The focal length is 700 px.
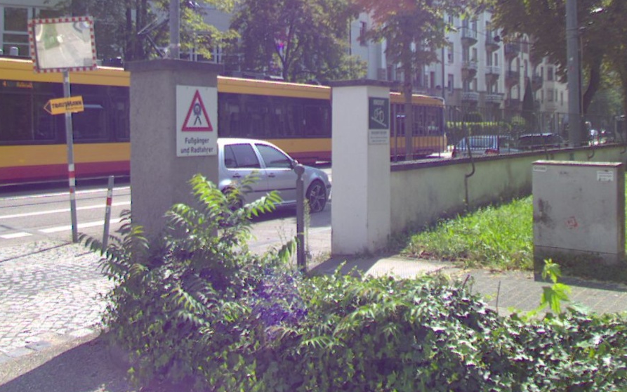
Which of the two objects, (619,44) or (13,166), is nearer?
(13,166)

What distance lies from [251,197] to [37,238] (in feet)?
24.3

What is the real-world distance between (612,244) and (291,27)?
125ft

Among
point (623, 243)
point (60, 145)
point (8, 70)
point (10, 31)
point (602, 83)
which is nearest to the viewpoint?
point (623, 243)

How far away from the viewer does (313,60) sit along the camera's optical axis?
44.1m

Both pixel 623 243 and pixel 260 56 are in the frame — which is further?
pixel 260 56

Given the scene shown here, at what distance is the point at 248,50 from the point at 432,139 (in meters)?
31.9

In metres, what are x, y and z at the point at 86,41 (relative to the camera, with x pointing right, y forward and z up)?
(-2.99, 8.85, 1.96)

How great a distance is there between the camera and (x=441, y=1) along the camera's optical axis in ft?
63.7

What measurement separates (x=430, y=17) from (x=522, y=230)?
11.1 m

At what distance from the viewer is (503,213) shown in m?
10.2

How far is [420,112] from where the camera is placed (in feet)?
30.4

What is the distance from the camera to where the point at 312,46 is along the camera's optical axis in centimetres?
3890

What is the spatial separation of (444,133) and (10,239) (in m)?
6.69

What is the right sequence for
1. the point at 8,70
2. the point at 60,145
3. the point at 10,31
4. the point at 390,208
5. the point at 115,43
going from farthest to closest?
1. the point at 10,31
2. the point at 115,43
3. the point at 60,145
4. the point at 8,70
5. the point at 390,208

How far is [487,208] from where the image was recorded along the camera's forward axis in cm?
1081

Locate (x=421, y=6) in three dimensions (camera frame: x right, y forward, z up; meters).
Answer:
(2.82, 18.34, 4.85)

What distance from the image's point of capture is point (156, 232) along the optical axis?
11.2 m

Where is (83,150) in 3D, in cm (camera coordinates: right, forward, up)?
(-626, 1857, 119)

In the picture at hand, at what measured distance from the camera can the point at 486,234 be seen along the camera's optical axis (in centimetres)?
825

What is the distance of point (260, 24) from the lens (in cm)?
3834

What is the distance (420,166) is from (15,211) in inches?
349
